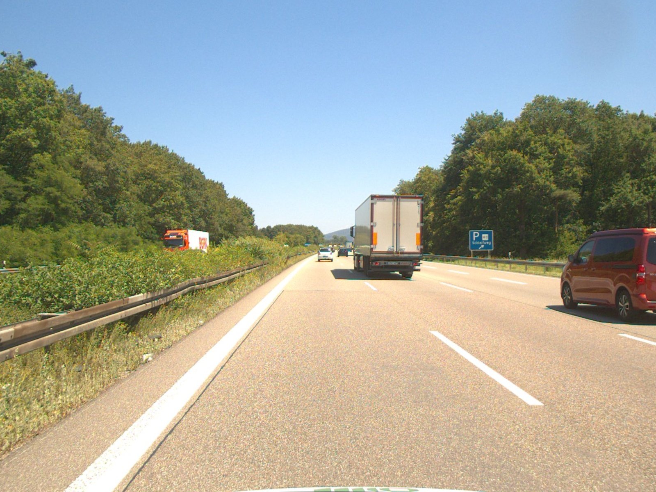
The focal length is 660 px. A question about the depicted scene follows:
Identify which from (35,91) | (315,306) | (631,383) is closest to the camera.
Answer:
(631,383)

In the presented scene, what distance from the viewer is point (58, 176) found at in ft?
222

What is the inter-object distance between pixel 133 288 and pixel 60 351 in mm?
3750

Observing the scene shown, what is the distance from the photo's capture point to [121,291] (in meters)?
10.2

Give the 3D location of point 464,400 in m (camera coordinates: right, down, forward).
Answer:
(1.38, 1.48, 6.65)

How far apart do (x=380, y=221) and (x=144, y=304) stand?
2100cm

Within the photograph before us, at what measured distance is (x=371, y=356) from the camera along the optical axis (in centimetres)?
931

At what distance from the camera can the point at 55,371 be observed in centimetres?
739

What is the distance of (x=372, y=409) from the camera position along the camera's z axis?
6.31 m

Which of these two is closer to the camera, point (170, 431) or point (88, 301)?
point (170, 431)

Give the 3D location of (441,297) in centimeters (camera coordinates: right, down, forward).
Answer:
(352, 154, 2054)

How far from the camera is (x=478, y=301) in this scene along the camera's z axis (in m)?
19.4

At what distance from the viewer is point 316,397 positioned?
6822mm

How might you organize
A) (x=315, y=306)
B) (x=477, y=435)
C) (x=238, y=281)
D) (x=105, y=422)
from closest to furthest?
(x=477, y=435), (x=105, y=422), (x=315, y=306), (x=238, y=281)

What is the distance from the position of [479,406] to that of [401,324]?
6799 millimetres

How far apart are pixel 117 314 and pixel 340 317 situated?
19.2 ft

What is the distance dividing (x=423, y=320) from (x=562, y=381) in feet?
21.3

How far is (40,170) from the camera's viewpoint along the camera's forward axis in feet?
230

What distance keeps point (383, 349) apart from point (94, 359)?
4.11m

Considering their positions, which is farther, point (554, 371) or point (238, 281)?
point (238, 281)

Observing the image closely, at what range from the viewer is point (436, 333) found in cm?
1196

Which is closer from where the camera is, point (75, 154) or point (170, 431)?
point (170, 431)

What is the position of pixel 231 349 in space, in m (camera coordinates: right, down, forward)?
(-1.44, 1.48, 9.90)
